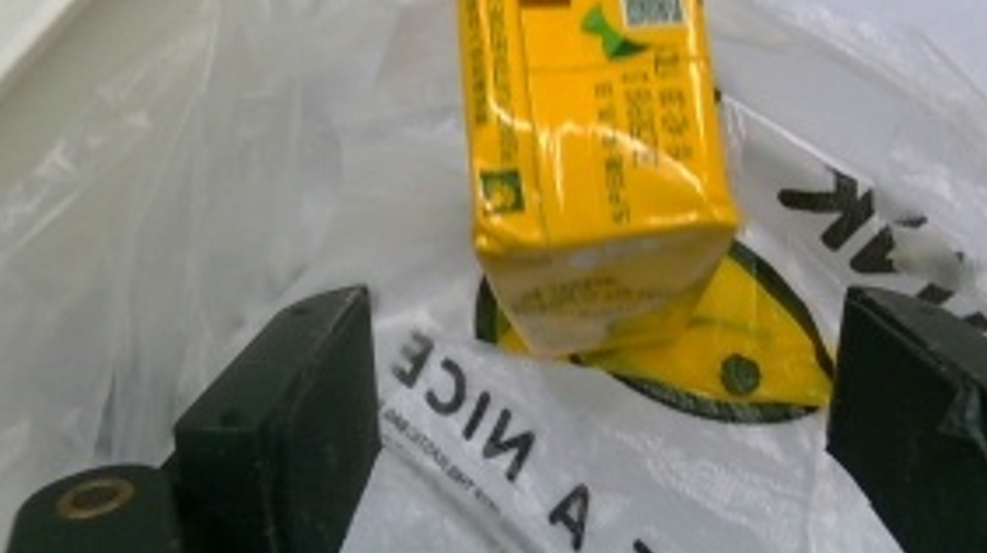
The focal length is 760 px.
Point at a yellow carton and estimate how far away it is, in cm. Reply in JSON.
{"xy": [593, 124], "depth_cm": 11.5}
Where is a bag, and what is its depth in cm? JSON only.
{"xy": [257, 246], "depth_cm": 21.2}
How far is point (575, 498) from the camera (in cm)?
20.6
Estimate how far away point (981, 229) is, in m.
0.174
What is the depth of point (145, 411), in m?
0.204
